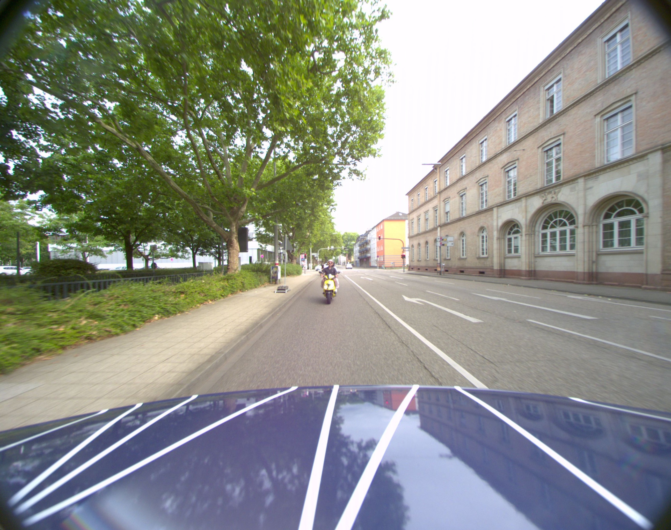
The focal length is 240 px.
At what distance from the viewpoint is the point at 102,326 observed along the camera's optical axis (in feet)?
15.2

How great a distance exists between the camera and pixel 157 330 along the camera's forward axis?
218 inches

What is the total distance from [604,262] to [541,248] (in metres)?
3.86

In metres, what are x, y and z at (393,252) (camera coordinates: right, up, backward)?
(14.16, 3.80, -58.58)

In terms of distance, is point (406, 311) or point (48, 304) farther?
point (406, 311)

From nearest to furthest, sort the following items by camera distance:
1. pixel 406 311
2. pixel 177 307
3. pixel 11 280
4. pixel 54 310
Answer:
pixel 54 310 < pixel 177 307 < pixel 406 311 < pixel 11 280

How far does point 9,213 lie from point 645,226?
3884 centimetres

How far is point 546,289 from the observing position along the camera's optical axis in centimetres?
1254

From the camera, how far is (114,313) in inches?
202

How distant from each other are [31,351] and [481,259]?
985 inches

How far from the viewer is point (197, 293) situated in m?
8.00

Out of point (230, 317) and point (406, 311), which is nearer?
point (230, 317)

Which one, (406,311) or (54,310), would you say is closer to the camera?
(54,310)

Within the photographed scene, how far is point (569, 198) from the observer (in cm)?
1334

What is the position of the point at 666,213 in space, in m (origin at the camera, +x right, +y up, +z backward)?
(13.29, 2.17, -9.50)

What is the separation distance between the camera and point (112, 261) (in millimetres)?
54706

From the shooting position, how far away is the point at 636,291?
10.7m

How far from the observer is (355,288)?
583 inches

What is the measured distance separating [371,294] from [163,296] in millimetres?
8443

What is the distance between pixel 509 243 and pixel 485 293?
10524 mm

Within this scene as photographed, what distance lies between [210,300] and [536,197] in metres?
19.8

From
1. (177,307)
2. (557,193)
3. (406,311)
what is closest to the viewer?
(177,307)

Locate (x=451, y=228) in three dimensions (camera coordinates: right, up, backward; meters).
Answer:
(12.90, 4.38, -26.49)
